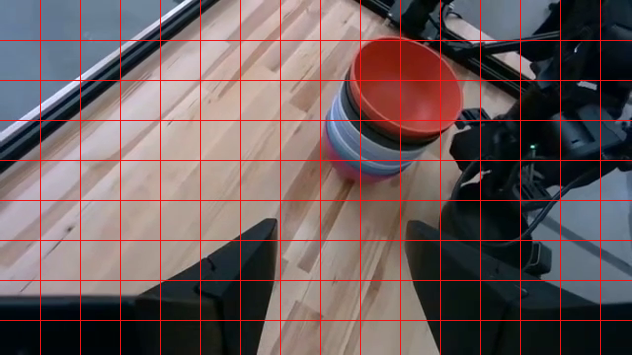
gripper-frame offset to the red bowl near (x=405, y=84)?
The fingertips need to go 11.4cm right, 2.9cm up and 38.2cm forward.
